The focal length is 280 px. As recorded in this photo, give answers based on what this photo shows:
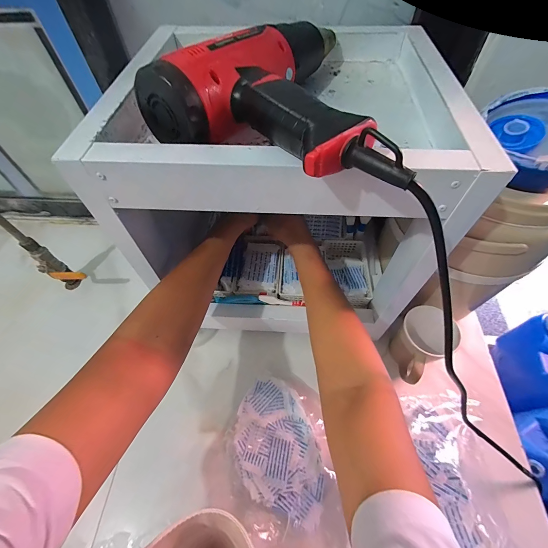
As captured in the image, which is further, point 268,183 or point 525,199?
point 525,199

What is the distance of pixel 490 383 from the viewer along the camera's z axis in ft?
1.439

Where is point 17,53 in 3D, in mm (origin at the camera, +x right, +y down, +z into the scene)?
(-384, -330, 417)

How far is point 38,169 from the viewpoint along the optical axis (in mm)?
605

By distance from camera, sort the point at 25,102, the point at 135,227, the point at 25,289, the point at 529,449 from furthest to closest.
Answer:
the point at 529,449 > the point at 25,289 > the point at 25,102 > the point at 135,227

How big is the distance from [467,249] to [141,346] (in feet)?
1.272

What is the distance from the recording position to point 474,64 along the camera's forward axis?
371 millimetres

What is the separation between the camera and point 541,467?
794 millimetres

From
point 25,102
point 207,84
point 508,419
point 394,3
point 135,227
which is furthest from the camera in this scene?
point 25,102

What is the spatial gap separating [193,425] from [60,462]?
0.283 meters

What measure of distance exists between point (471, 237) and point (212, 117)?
31.4cm

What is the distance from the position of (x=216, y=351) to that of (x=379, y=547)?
14.77 inches

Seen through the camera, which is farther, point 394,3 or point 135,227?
point 394,3

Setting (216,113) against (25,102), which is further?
(25,102)

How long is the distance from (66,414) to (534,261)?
530 mm

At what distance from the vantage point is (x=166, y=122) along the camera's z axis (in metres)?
0.238

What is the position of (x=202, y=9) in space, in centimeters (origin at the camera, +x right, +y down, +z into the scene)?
(-10.2, -37.8, 39.9)

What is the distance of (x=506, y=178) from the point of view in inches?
8.24

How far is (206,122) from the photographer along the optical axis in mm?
229

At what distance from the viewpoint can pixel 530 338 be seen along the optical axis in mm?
1057

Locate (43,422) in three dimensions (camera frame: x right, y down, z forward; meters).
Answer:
(-0.165, 0.107, 0.200)

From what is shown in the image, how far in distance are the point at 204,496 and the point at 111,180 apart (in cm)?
42.1

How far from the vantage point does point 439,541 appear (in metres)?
0.164
